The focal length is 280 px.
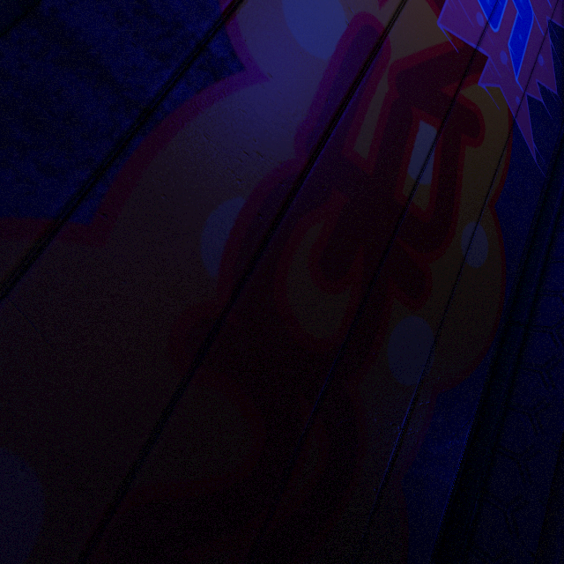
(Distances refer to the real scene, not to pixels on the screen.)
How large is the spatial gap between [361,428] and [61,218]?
7.27 feet

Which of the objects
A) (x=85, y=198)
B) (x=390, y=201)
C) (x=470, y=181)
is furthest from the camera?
(x=470, y=181)

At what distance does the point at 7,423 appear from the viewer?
1.18 meters

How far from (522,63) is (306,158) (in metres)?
3.27

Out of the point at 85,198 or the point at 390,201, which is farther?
the point at 390,201

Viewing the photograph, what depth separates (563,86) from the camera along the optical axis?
363cm

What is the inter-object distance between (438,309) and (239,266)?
183 cm

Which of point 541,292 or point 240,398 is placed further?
point 541,292

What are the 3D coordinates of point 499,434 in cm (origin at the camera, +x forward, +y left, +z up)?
(259, -199, -140)

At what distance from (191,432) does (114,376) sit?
50cm

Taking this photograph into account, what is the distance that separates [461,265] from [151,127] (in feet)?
8.80

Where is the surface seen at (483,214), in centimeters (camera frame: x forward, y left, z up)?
(278, -198, 66)

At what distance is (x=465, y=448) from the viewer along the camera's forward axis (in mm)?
2613

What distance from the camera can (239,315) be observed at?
64.6 inches

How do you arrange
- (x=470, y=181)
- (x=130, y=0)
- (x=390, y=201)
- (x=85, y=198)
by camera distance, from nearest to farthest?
1. (x=85, y=198)
2. (x=130, y=0)
3. (x=390, y=201)
4. (x=470, y=181)

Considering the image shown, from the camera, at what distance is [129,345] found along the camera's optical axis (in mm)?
1387

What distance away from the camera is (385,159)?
2186 millimetres

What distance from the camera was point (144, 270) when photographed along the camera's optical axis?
4.66 feet

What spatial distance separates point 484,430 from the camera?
2619 millimetres

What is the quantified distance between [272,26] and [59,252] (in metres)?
1.80

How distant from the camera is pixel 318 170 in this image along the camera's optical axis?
1902 mm

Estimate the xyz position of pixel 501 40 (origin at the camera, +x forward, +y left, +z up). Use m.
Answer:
(2.96, -2.31, 2.54)
